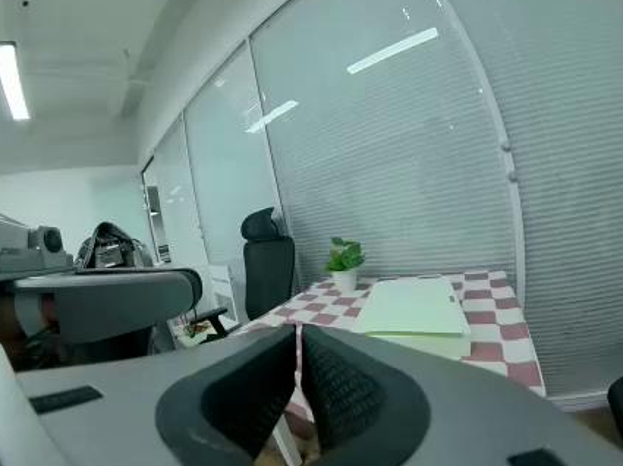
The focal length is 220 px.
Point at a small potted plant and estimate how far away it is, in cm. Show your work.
Pixel: (348, 258)
Edge pixels: (340, 289), (349, 241)
Size in pixels = sqrt((349 - 340)^2 + (289 - 241)^2) = 49 px
Real size: about 19.9 cm
Distance = focal length * real size / size in pixels = 220 * 19.9 / 49 = 89.3 cm
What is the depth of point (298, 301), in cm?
89.1
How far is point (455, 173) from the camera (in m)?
0.74
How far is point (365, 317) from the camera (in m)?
0.52
